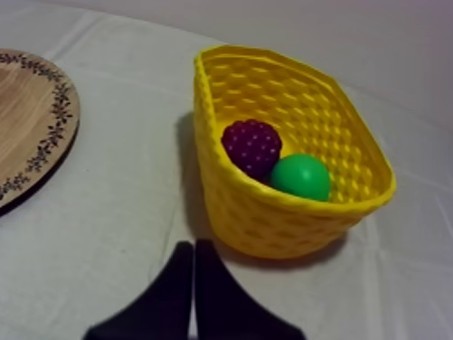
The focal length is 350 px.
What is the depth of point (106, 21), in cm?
56.5
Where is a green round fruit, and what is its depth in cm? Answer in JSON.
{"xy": [302, 174], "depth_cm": 34.8}
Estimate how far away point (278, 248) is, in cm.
29.4
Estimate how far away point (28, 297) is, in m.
0.24
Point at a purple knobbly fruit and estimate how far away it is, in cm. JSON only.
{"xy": [251, 145], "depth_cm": 36.6}
